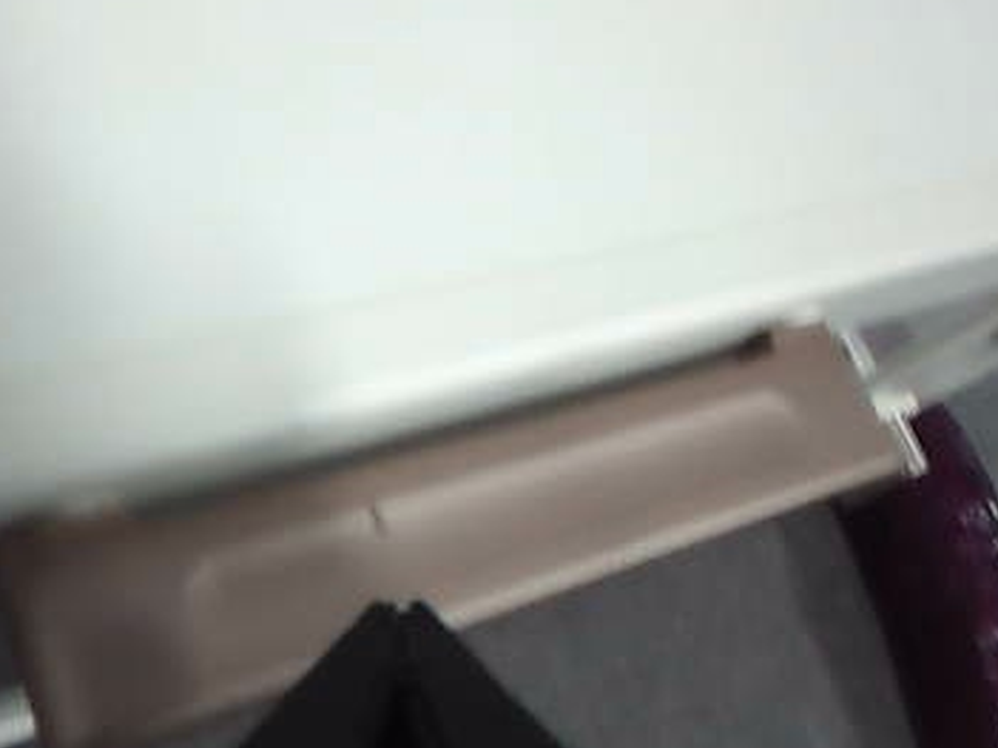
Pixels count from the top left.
The oven at (263, 72) is positioned to the gripper's left.
The handle at (462, 530) lies roughly 0.050 metres from the fingertips.
The gripper's vertical error to the oven at (263, 72), expressed in its own frame, is 0.050 metres up.
The oven at (263, 72) lies ahead of the gripper tips, along the gripper axis, by 0.072 metres.
